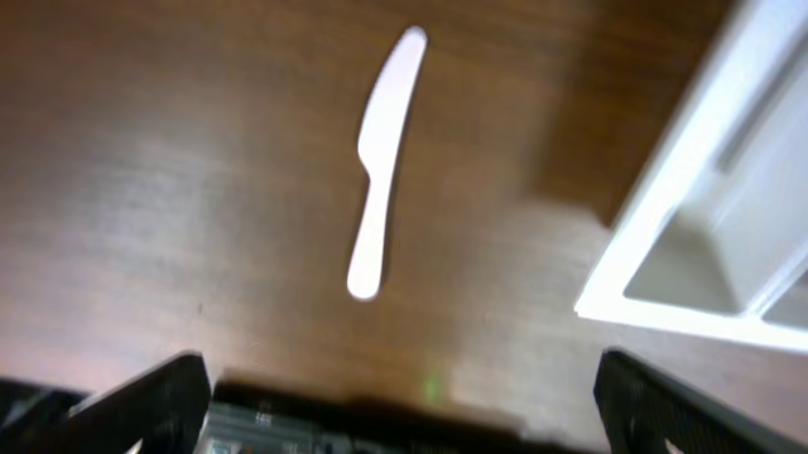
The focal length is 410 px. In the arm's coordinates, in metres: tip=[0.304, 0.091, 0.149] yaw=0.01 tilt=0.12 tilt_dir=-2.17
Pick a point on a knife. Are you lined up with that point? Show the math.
Knife: pixel (388, 102)
Going straight down, the gripper lands at: (423, 140)
Error right in the image ≈ -0.020 m
Error up in the image ≈ 0.021 m
Image right, in the arm's axes = (cos(yaw), sin(yaw)) = (cos(0.01), sin(0.01)) = (1.000, 0.010)
Image up, in the arm's axes = (-sin(yaw), cos(yaw)) = (-0.010, 1.000)
Move = error right × image right + error up × image up = -0.020 × (1.000, 0.010) + 0.021 × (-0.010, 1.000) = (-0.020, 0.021) m
Goal = tip + move = (0.304, 0.091) + (-0.020, 0.021) = (0.284, 0.112) m
Distance to move = √((-0.020)² + 0.021²) = 0.029 m
Lined up (within 0.02 m)? 0.029 ≥ 0.02, so no
